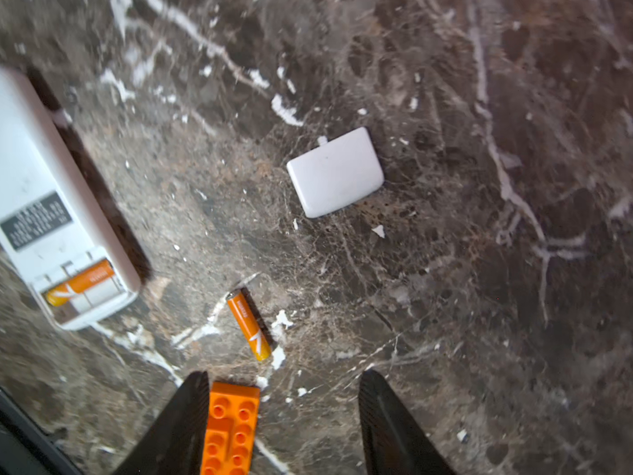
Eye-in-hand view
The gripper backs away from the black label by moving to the right.
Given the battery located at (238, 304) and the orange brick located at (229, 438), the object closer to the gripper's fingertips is the battery.
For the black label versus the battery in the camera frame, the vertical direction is up.
